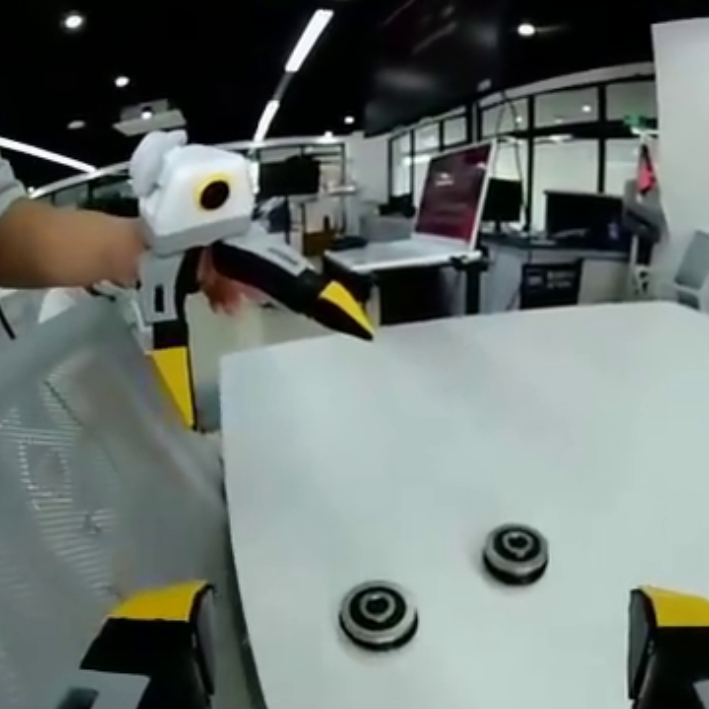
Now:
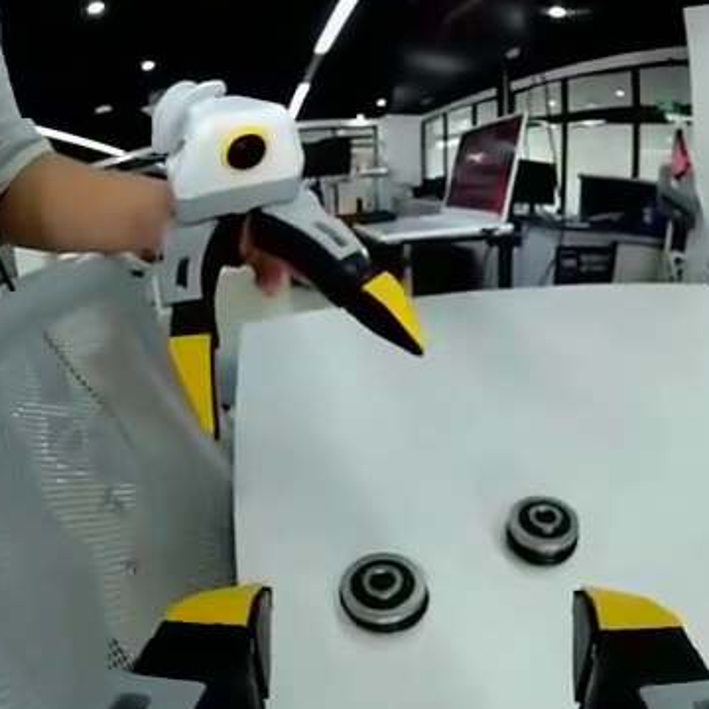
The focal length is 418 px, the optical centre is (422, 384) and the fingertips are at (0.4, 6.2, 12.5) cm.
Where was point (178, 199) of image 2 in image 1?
[156, 236]
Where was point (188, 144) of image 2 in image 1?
[165, 189]
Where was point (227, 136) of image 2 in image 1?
[199, 183]
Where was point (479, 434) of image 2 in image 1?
[453, 463]
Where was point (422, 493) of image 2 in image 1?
[404, 521]
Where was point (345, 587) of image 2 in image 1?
[344, 612]
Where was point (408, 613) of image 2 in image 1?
[401, 633]
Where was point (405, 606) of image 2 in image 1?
[398, 627]
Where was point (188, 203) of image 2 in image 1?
[164, 239]
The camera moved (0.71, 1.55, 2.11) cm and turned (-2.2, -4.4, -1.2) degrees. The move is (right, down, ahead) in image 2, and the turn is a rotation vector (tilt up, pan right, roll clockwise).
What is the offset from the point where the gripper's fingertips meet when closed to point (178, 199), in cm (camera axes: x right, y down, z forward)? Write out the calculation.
In image 1: (156, 236)
Lens distortion: too large to triangulate
Depth ≈ 17.2 cm
Right of the camera ≈ -12.5 cm
Down from the camera ≈ -9.5 cm
Offset = (right, down, depth) - fingertips = (-12.5, -9.5, 17.2) - (0.4, 6.2, 12.5) = (-12.9, -15.7, 4.7) cm
Between the fingers? no
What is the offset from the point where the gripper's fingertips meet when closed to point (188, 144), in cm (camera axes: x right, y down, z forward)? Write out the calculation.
In image 1: (165, 189)
Lens distortion: too large to triangulate
Depth ≈ 15.6 cm
Right of the camera ≈ -11.5 cm
Down from the camera ≈ -11.8 cm
Offset = (right, down, depth) - fingertips = (-11.5, -11.8, 15.6) - (0.4, 6.2, 12.5) = (-11.9, -18.0, 3.1) cm
Between the fingers? no
